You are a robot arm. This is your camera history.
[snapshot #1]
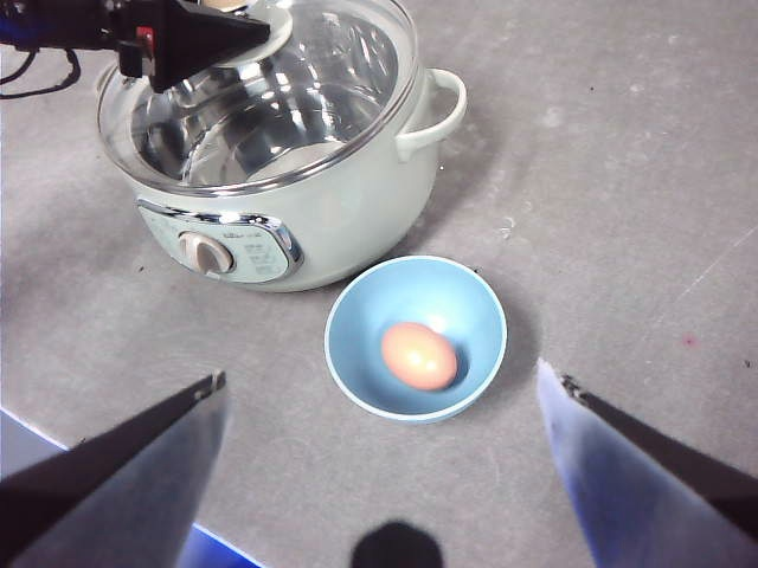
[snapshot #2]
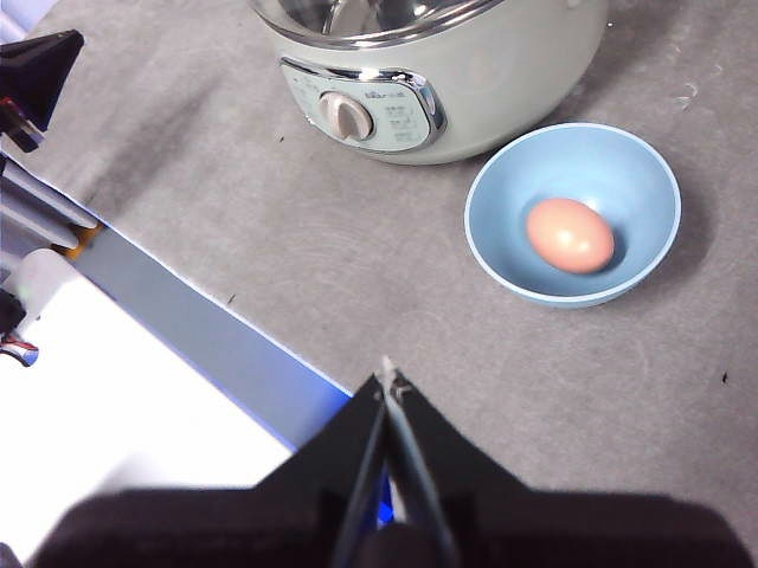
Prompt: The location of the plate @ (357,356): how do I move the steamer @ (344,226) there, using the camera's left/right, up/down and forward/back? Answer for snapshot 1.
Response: right 0.8 centimeters, down 9.2 centimeters, forward 0.5 centimeters

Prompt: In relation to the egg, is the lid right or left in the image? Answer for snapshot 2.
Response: left

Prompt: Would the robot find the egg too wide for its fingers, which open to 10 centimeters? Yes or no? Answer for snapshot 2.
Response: no

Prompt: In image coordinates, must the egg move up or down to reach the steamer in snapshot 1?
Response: up

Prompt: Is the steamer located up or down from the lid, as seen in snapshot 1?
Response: down

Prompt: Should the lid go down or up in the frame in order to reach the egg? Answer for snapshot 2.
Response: down

